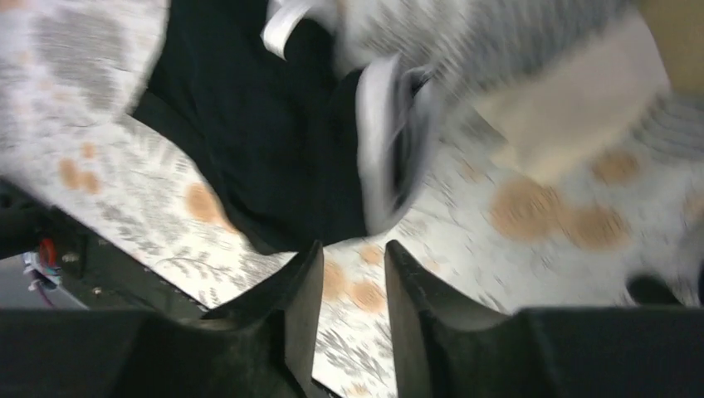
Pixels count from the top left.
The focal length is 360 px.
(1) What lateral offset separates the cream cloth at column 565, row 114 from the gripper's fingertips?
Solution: right 10.3 centimeters
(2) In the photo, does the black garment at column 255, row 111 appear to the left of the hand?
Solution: yes
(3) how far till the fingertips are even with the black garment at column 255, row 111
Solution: approximately 15.8 centimeters
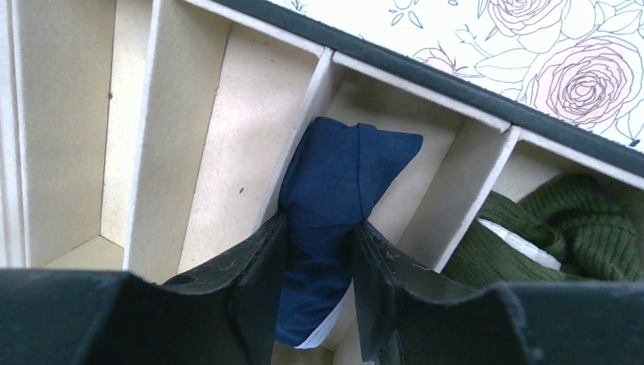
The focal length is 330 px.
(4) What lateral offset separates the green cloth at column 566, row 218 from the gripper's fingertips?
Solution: right 9.1 centimeters
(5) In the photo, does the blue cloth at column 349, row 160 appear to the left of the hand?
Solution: no
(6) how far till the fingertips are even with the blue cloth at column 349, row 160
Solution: approximately 0.8 centimeters
